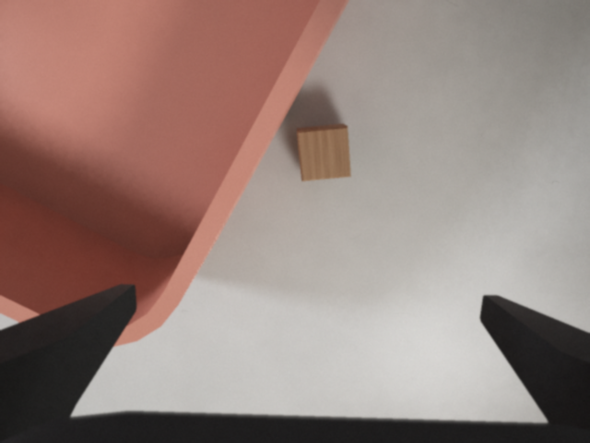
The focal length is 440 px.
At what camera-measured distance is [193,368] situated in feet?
0.88

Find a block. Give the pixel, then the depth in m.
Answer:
[324, 152], 0.208 m

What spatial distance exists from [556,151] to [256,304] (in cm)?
18.2

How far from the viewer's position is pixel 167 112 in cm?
22.4

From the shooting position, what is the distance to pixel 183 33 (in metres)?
0.21

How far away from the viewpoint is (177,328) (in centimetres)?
26.0

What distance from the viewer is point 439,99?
0.22 metres

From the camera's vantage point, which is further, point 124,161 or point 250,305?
point 250,305

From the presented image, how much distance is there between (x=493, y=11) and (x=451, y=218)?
0.10m

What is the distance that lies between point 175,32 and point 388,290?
0.18 meters

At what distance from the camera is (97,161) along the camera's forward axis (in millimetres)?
231

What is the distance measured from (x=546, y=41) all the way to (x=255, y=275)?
0.19m

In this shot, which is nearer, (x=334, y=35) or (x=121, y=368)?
(x=334, y=35)

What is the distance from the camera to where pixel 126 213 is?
0.783ft

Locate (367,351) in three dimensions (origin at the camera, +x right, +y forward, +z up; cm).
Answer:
(4.3, 26.3, -7.8)

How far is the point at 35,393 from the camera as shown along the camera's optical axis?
7.7cm

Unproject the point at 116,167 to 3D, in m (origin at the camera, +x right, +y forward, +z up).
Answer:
(-0.094, 0.232, 0.028)
